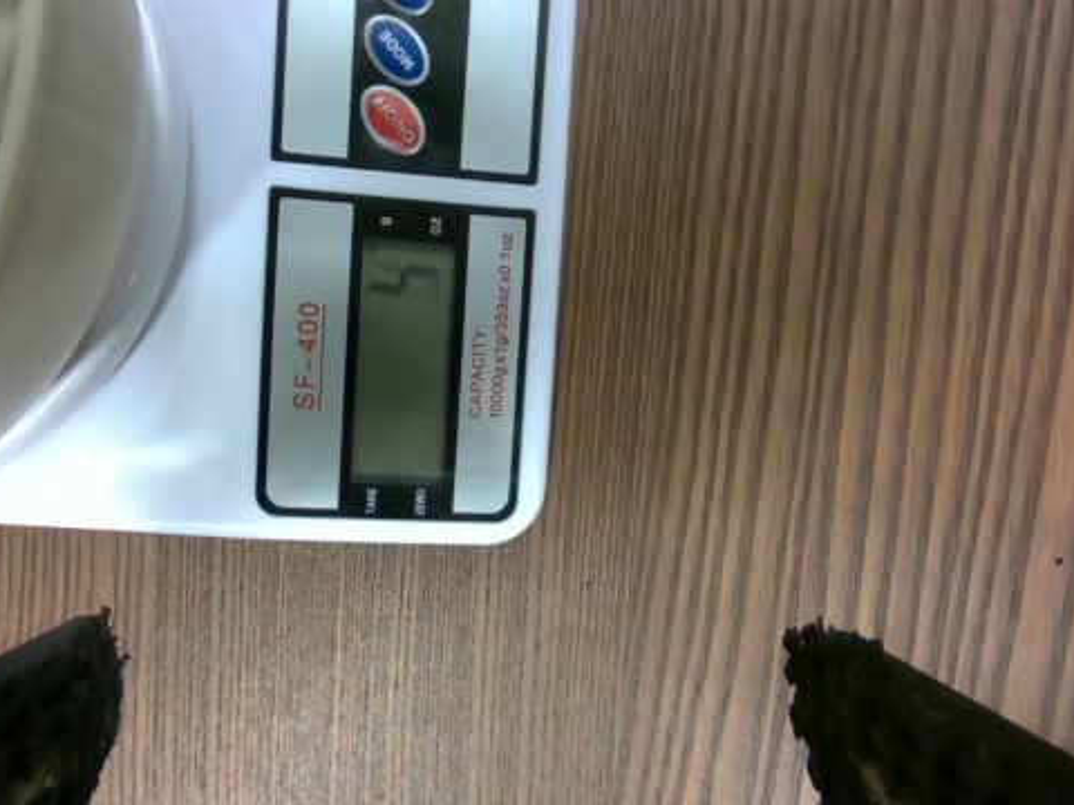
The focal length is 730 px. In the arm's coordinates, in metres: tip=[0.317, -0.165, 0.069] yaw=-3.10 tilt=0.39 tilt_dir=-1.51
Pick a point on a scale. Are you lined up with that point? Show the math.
Scale: at (406, 271)
Spot straight below the gripper: (474, 538)
Gap right in the image ≈ -0.015 m
Gap up in the image ≈ 0.058 m
Image right, in the arm's axes = (cos(yaw), sin(yaw)) = (cos(-3.10), sin(-3.10)) = (-0.999, -0.042)
Image up, in the arm's axes = (-sin(yaw), cos(yaw)) = (0.042, -0.999)
Move = gap right × image right + gap up × image up = -0.015 × (-0.999, -0.042) + 0.058 × (0.042, -0.999) = (0.017, -0.057) m
Target = tip + move = (0.317, -0.165) + (0.017, -0.057) = (0.334, -0.222) m
Length of the move = √(0.017² + (-0.057)²) = 0.059 m
Lined up (within 0.02 m)? 0.059 ≥ 0.02, so no
